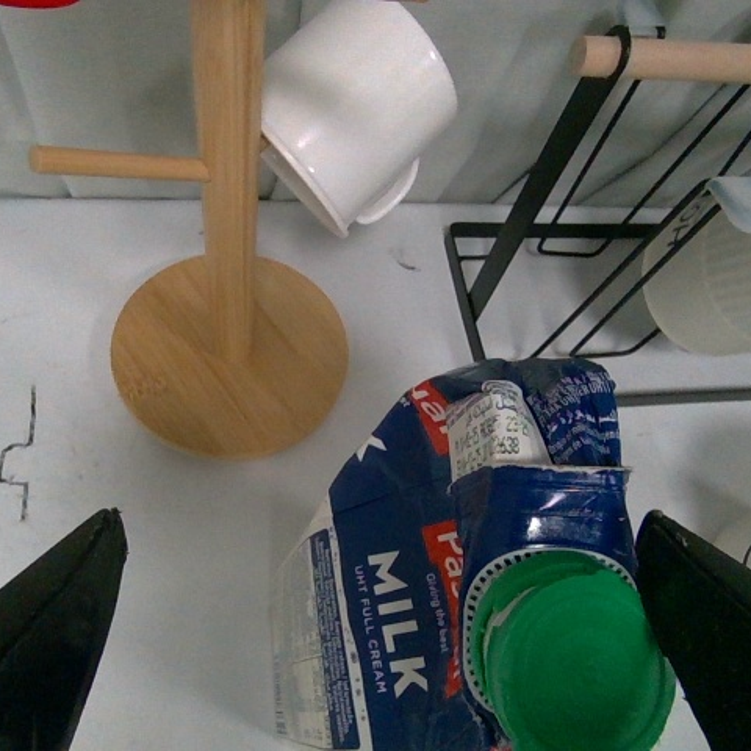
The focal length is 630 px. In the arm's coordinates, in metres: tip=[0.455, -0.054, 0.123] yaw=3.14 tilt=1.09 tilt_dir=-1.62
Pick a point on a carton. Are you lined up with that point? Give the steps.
Carton: pixel (390, 628)
Spot straight below the gripper: (281, 667)
Offset right in the image ≈ 0.024 m
Offset up in the image ≈ 0.000 m
Image right, in the arm's axes = (cos(yaw), sin(yaw)) = (cos(3.14), sin(3.14)) = (-1.000, 0.002)
Image up, in the arm's axes = (-sin(yaw), cos(yaw)) = (-0.002, -1.000)
Move = offset right · image right + offset up · image up = 0.024 · (-1.000, 0.002) + 0.000 · (-0.002, -1.000) = (-0.024, 0.000) m
New position = tip + move = (0.455, -0.054) + (-0.024, 0.000) = (0.431, -0.054) m
Distance to move = √((-0.024)² + 0.000²) = 0.024 m
Lined up (within 0.02 m)? 0.024 ≥ 0.02, so no
